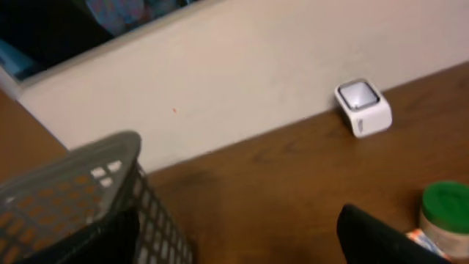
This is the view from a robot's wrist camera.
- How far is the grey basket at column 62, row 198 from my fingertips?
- The grey basket at column 62, row 198 is 432 millimeters away.
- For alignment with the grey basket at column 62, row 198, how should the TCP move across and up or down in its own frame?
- Move the gripper 295 millimeters to the left and 205 millimeters down.
